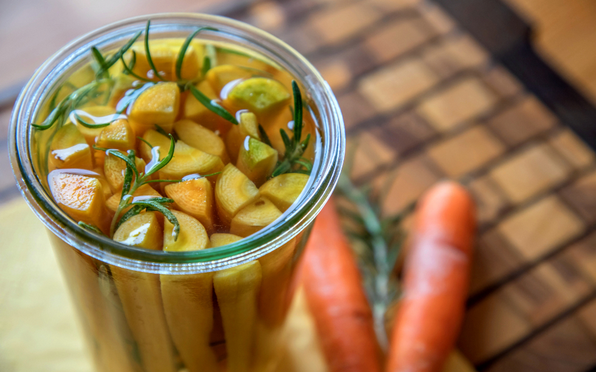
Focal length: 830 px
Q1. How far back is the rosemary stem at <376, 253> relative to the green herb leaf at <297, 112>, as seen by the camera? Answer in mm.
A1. 122 millimeters

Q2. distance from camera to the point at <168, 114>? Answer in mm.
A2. 254 millimeters

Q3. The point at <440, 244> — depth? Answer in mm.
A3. 387 millimeters

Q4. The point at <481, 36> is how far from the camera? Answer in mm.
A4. 449 millimeters

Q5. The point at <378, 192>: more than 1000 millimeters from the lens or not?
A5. no

